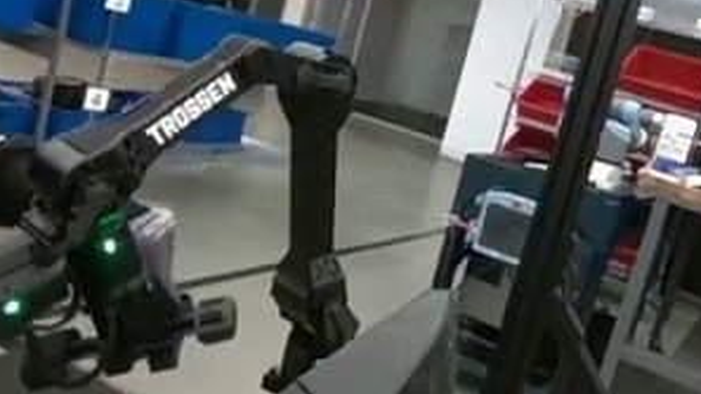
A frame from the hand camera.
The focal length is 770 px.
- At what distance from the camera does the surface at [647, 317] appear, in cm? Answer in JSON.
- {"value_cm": 297.2}
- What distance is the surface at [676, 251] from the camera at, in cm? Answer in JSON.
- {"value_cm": 279.3}
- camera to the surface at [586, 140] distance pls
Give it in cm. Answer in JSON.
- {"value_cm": 72.1}
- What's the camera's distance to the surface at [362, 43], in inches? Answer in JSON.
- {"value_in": 234.8}
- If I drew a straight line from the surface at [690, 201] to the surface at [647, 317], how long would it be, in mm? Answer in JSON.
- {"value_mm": 819}
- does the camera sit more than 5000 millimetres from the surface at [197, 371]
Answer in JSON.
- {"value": false}
